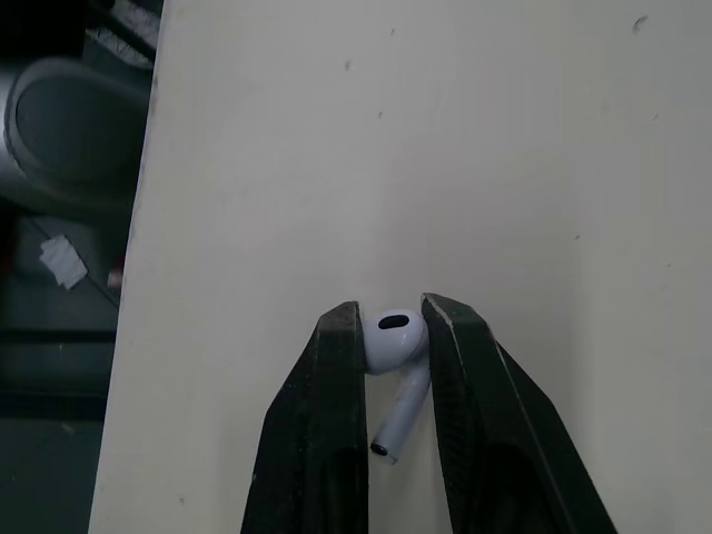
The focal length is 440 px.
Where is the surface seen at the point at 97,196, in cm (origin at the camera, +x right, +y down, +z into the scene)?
(-16.2, -4.5, 26.6)

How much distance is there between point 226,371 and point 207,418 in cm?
1.4

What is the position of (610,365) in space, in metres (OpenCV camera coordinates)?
(0.063, 0.024, 0.108)

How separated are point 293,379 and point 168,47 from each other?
0.11m

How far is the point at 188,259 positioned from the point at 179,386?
0.04 m

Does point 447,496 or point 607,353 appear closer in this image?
point 447,496

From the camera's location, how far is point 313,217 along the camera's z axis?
0.12 m

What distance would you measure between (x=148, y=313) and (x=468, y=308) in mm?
87

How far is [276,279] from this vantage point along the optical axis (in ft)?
0.38

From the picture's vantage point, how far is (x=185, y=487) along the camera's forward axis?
11.5 centimetres

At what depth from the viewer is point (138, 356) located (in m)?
0.12

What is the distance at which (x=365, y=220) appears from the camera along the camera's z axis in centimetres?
11.6

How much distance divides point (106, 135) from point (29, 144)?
0.131 ft

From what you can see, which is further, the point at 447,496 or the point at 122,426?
the point at 122,426

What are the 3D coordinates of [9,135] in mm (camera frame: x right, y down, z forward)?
(-187, -72, 230)

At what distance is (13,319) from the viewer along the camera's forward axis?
87.7cm

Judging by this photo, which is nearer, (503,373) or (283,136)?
(503,373)

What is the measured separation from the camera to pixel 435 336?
86mm

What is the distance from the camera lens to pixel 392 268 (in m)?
0.11

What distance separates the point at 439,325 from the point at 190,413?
7.5 cm

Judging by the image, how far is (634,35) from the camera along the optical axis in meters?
0.11
